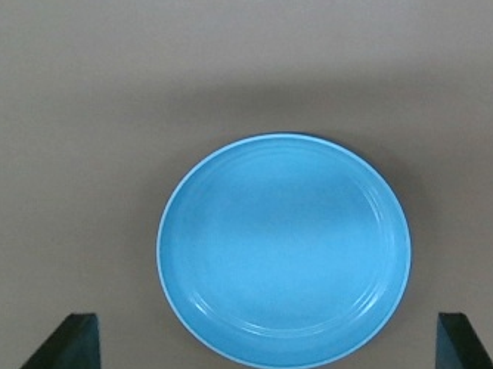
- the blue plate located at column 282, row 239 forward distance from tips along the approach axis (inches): 11.5
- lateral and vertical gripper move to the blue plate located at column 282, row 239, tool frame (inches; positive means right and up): -0.3, -2.7
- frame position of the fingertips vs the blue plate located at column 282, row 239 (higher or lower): lower
